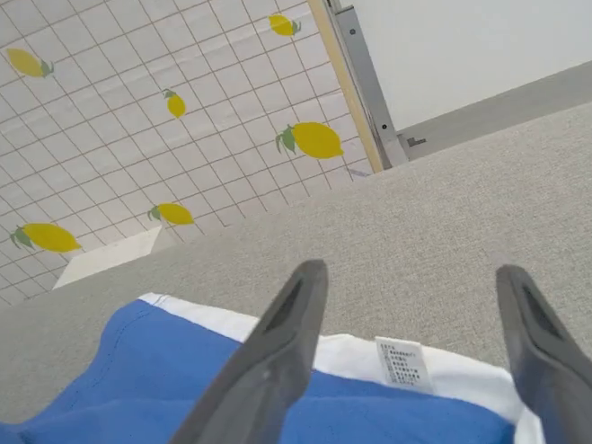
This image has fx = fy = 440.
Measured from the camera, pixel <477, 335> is 207 millimetres away.
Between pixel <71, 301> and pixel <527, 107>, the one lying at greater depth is pixel <527, 107>.
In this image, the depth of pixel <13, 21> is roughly 794 millimetres.
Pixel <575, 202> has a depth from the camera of 251 millimetres.
